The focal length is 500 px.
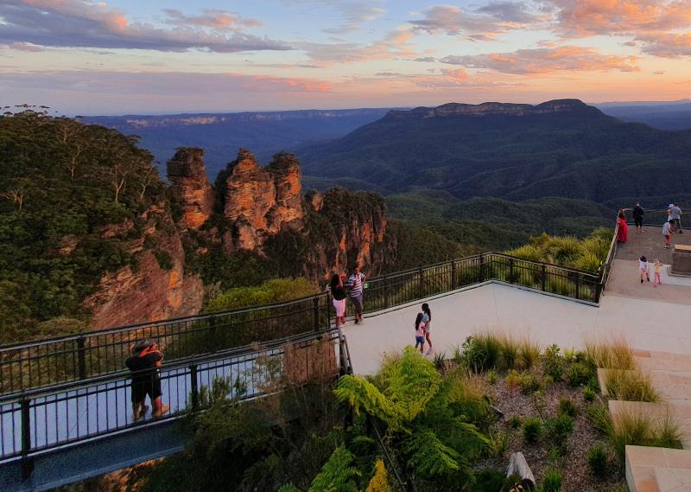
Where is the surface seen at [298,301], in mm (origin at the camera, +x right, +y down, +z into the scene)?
(-1090, 1280, 11516)

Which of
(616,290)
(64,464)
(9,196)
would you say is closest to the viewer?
(64,464)

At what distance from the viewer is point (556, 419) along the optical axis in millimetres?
7301

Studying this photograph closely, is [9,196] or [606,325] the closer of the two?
[606,325]

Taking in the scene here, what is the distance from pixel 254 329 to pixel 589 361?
8.22m

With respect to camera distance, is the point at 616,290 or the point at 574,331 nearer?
the point at 574,331

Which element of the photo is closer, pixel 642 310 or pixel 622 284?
pixel 642 310

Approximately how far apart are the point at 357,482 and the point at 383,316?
8102 mm

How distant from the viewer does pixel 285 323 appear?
14039mm

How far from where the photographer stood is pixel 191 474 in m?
8.13

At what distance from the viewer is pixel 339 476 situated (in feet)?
17.2

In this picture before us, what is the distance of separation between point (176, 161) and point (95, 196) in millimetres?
18065

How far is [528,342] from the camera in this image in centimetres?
1043

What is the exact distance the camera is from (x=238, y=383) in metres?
7.86

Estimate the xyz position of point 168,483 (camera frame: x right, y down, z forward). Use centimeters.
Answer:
(-310, 417, 873)

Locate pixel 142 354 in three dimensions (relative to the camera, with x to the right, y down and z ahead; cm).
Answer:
(-347, 186, 848)

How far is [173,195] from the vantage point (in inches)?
2119

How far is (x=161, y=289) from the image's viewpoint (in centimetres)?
3806

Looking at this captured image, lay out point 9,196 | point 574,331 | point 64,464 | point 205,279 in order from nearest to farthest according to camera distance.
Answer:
point 64,464
point 574,331
point 9,196
point 205,279

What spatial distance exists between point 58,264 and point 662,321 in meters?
30.5

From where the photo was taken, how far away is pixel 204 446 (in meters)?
7.50

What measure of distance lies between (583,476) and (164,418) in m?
6.05

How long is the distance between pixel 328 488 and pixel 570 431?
4.05 meters
